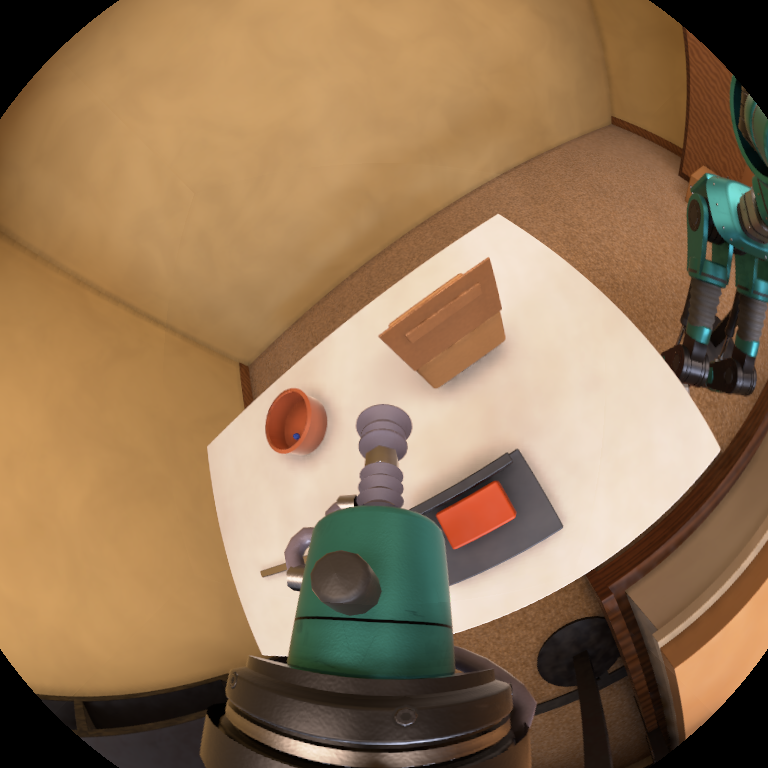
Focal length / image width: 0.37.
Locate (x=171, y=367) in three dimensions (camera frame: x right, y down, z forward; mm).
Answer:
(-1217, -95, 1290)

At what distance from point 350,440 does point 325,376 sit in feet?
0.504

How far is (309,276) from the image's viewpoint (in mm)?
1629

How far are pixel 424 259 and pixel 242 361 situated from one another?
146.3 centimetres

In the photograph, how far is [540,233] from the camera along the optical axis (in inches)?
46.82

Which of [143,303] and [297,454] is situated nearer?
[297,454]

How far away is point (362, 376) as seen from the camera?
20.76 inches

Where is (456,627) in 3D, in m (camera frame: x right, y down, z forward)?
(0.108, 0.362, 0.298)

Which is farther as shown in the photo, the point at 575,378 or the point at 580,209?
the point at 580,209

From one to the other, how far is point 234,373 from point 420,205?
1.681 metres

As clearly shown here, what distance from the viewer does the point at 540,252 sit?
0.430 meters

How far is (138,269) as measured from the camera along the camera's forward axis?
1029 millimetres

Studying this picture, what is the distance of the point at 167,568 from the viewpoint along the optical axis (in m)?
0.677

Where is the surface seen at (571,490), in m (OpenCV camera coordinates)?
(0.253, 0.143, 0.302)

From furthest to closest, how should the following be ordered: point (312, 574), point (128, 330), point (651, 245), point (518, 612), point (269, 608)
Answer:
point (128, 330) > point (651, 245) > point (518, 612) > point (269, 608) > point (312, 574)

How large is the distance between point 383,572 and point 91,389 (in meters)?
1.465

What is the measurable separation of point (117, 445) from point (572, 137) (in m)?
3.450

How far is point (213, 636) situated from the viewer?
0.618 metres

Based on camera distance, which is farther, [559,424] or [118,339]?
[118,339]

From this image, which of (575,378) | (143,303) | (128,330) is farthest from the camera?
(143,303)

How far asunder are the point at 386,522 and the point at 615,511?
1.285 ft

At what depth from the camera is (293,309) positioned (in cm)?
177.5

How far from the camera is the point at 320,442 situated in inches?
20.45
